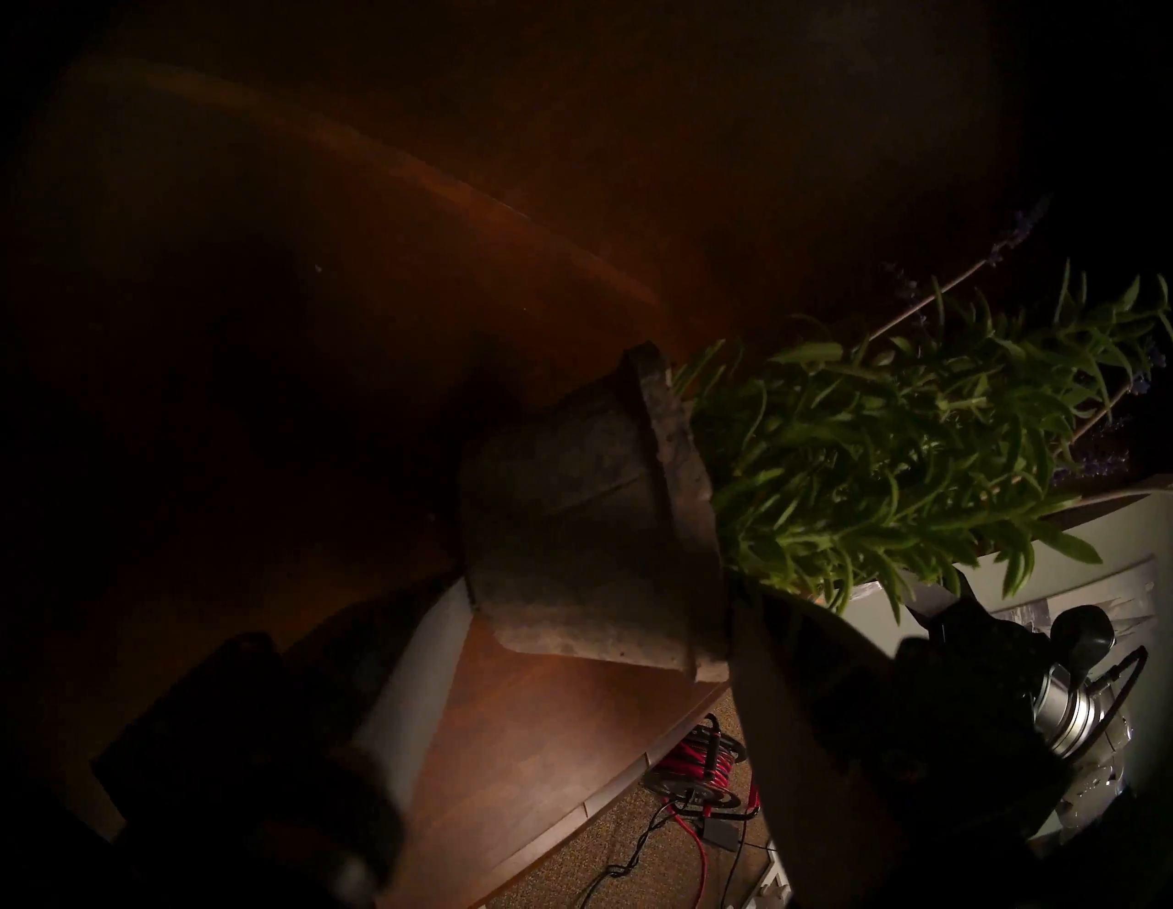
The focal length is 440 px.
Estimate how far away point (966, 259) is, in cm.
40.8
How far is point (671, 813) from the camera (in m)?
1.214
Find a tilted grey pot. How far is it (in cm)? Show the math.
Location: (570, 539)
Endpoints: (461, 546), (711, 508)
Span in the image = √((711 - 461)² + (546 - 508)²) = 253 px
Real span ≈ 6.2 cm
Distance from the camera = focal length × real span / span in the image = 440 × 6.2 / 253 = 10.8 cm
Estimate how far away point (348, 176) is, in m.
0.161
